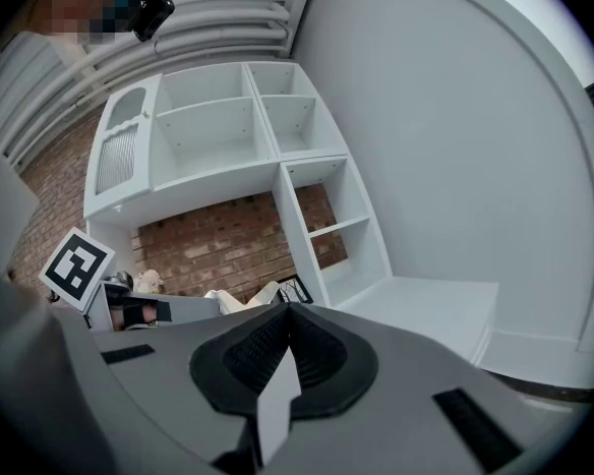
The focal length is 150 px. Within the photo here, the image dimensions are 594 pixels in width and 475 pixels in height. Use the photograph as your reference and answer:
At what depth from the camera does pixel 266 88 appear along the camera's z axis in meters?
0.654

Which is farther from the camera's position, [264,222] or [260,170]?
[264,222]

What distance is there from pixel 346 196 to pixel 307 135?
1.311ft

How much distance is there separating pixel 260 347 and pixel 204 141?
0.836m

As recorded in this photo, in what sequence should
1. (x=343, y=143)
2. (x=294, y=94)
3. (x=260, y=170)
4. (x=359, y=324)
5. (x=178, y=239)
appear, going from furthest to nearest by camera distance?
(x=294, y=94) → (x=178, y=239) → (x=343, y=143) → (x=260, y=170) → (x=359, y=324)

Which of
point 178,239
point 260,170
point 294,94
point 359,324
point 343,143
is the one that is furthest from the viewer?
point 294,94

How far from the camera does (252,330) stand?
6.9cm

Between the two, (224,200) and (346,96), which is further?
(346,96)

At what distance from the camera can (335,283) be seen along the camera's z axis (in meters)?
0.662

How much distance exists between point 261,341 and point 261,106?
2.243 feet

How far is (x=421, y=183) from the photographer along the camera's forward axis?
0.548 metres

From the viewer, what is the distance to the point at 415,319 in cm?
28.1

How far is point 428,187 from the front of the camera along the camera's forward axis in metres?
0.526

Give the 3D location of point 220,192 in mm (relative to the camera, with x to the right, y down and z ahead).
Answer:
(-292, -169, 529)

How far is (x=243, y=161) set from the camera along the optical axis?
0.659 meters

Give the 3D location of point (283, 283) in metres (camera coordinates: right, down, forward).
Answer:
(-0.058, 0.196, 0.644)

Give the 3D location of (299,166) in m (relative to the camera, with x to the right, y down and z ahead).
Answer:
(0.010, -0.246, 0.499)

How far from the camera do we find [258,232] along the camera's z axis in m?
0.720

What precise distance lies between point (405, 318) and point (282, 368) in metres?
0.299

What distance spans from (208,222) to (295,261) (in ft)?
1.459

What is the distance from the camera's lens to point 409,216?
2.139 feet

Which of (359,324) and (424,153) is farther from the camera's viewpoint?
(424,153)

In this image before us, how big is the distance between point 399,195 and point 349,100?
0.627m
